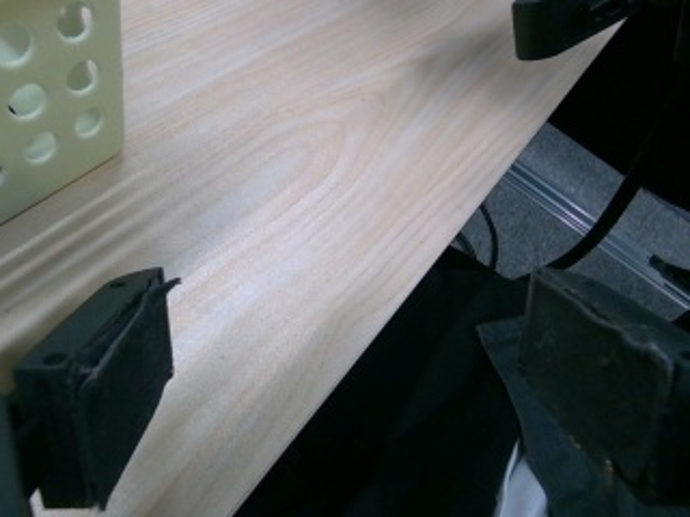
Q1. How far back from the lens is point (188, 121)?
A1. It's 16.6 cm away.

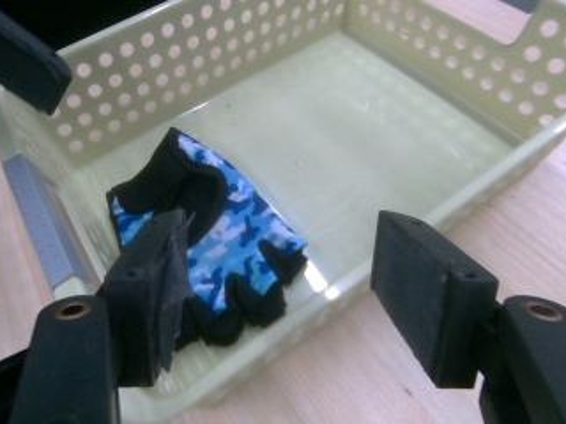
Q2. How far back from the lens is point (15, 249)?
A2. It's 23.6 cm away.

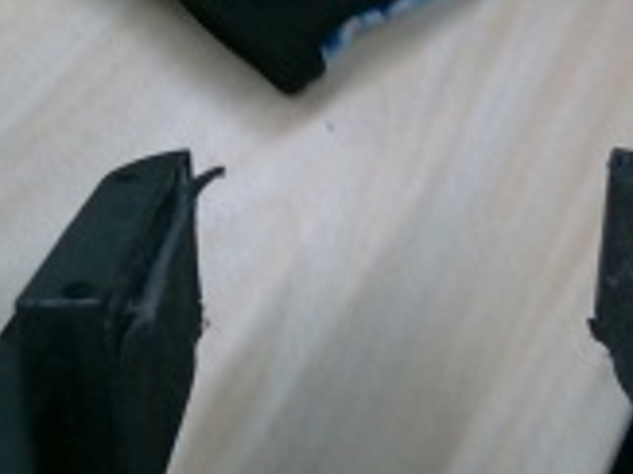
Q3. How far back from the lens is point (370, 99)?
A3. It's 15.1 cm away.

